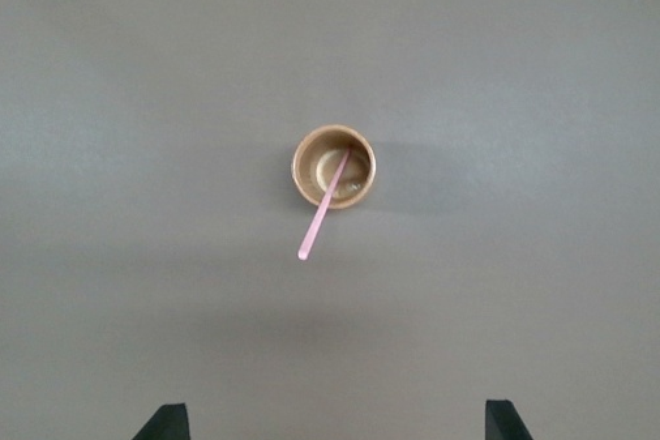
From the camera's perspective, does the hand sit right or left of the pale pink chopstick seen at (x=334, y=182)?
Right.
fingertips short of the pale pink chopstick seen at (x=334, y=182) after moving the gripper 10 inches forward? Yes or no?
Yes.
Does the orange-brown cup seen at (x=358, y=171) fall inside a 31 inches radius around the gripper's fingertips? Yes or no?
Yes.
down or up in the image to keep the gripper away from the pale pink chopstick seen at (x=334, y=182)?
Down.
